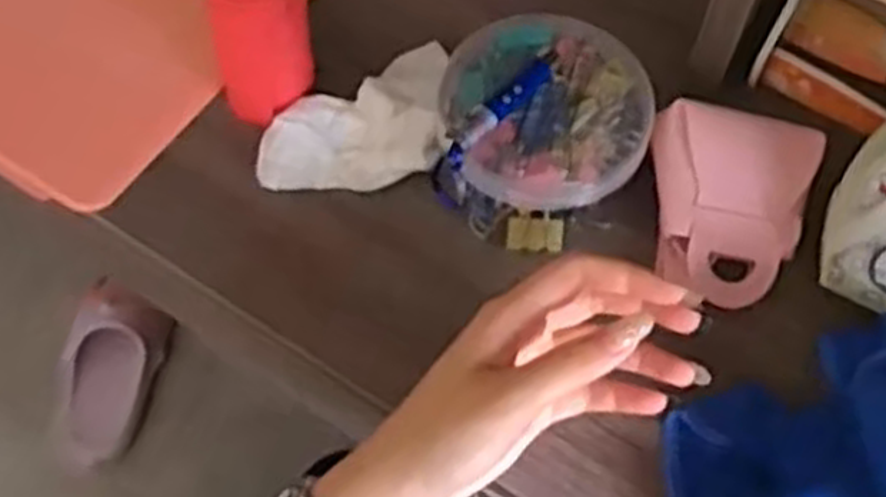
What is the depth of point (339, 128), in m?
0.515
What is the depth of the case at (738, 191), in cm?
48.9
